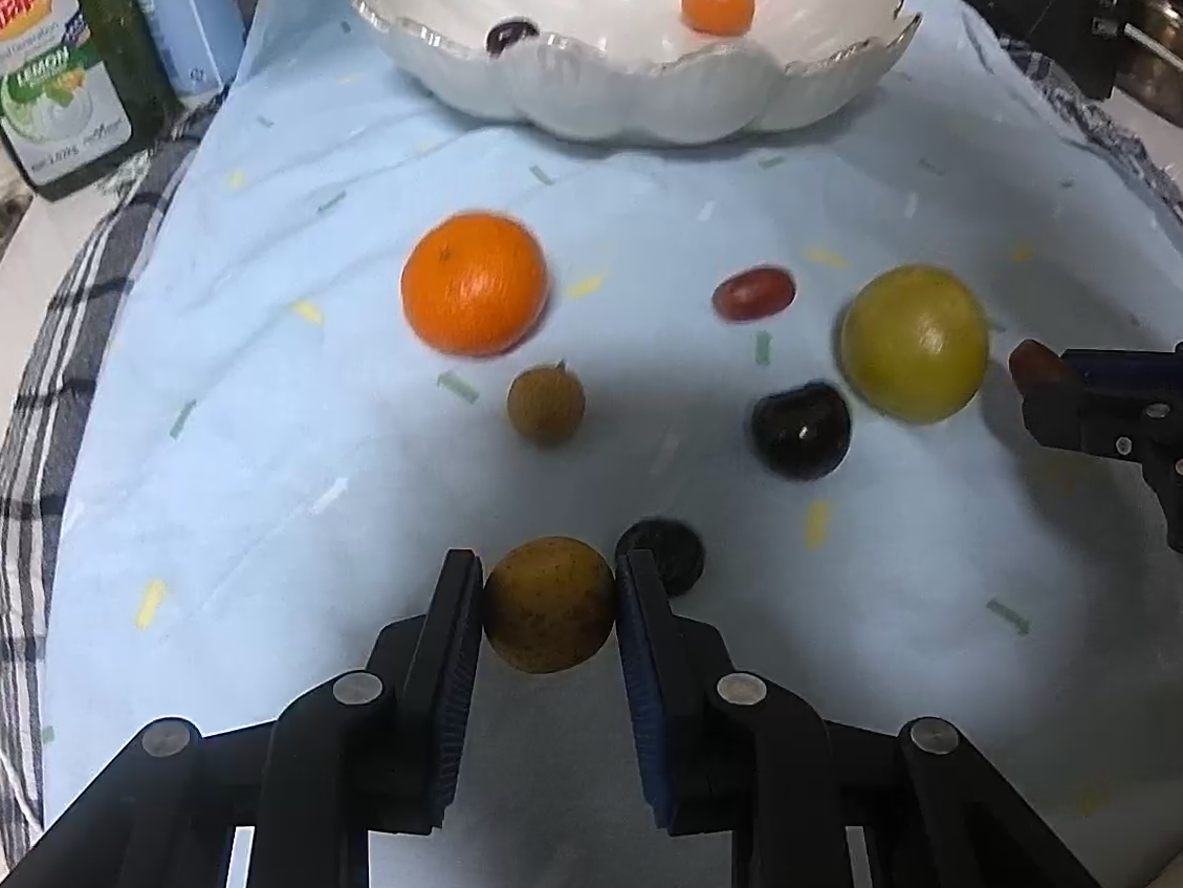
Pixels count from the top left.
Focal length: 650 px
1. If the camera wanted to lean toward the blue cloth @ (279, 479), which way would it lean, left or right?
Left
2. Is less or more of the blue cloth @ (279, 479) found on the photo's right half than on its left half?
Less
